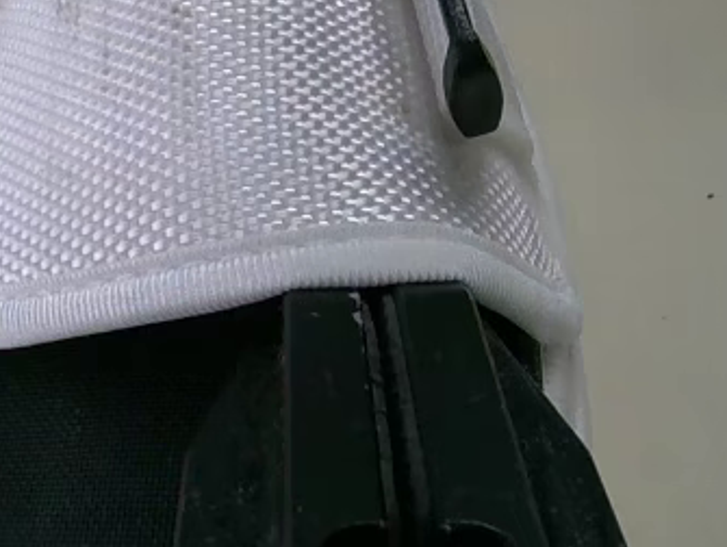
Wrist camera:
Q1. how far away is the point at <380, 289> from the point at <569, 322>
Answer in mm.
A1. 33 mm

Q2. What distance separates the point at <137, 103> from the camera? Answer in mm.
A2. 86 mm

Q3. distance from camera to the point at <281, 385>? Answer in mm.
A3. 68 mm

Q4. How far does the point at <380, 289> lie from the point of view of this shot? Answer in mm.
A4. 77 mm

Q5. Report the depth value at the point at <569, 322>. Answer in mm.
A5. 102 mm

